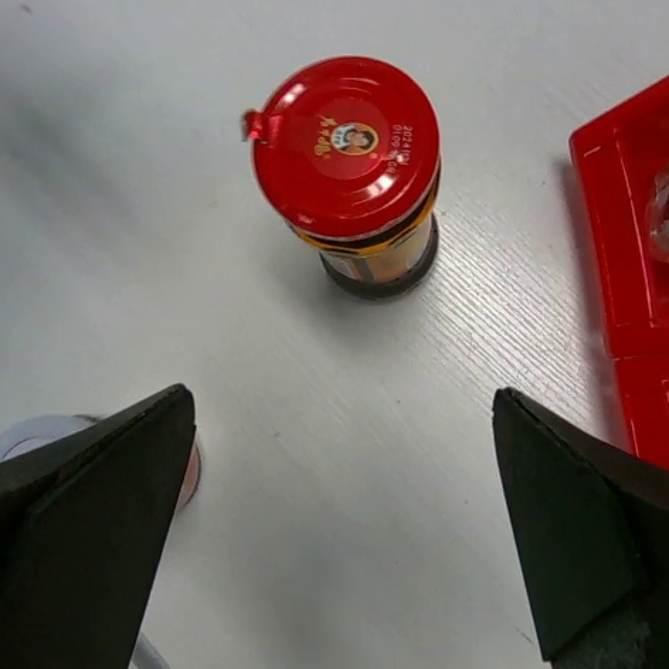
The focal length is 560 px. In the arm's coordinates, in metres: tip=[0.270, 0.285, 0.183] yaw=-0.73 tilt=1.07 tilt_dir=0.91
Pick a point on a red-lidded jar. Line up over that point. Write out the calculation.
Red-lidded jar: pixel (345, 136)
Spot straight below the gripper: (391, 418)
Error right in the image ≈ -0.004 m
Error up in the image ≈ 0.092 m
Image right, in the arm's axes = (cos(yaw), sin(yaw)) = (cos(-0.73), sin(-0.73)) = (0.745, -0.667)
Image up, in the arm's axes = (-sin(yaw), cos(yaw)) = (0.667, 0.745)
Move = error right × image right + error up × image up = -0.004 × (0.745, -0.667) + 0.092 × (0.667, 0.745) = (0.058, 0.071) m
Goal = tip + move = (0.270, 0.285) + (0.058, 0.071) = (0.328, 0.356) m
Length of the move = √(0.058² + 0.071²) = 0.092 m
Lined up already (within 0.02 m)? 0.092 ≥ 0.02, so no
